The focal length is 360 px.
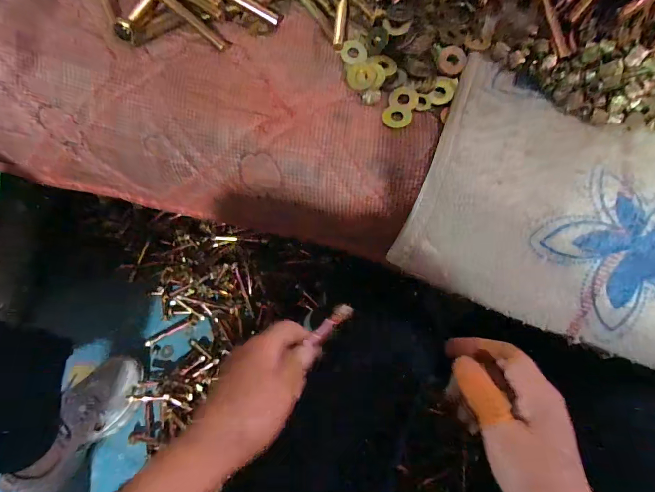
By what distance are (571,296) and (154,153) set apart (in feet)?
1.217

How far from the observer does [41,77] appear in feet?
1.018

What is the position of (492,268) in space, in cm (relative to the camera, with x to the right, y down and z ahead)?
(13.2, 1.8, 28.9)

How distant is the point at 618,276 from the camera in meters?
0.277

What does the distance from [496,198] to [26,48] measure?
1.343ft

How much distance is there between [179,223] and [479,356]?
0.618 metres

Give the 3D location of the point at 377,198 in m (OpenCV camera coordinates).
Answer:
(0.042, -0.040, 0.303)

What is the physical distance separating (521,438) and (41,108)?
18.08 inches

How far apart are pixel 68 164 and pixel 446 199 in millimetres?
363

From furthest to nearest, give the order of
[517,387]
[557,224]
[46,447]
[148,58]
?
[46,447] > [148,58] > [557,224] > [517,387]

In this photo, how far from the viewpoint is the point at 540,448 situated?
224 millimetres

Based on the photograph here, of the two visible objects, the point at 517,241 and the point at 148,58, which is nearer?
the point at 517,241

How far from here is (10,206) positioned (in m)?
0.588

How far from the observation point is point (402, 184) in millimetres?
295

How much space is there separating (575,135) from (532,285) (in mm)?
135

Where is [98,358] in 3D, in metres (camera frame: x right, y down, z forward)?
(-0.442, 0.217, 0.695)

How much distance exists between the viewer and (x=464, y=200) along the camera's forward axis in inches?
11.14

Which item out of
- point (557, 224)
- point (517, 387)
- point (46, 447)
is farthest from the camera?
point (46, 447)

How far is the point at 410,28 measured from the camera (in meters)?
0.325

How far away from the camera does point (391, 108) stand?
30.7cm

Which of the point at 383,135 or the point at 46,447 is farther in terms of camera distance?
the point at 46,447

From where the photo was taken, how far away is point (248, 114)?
0.300 meters
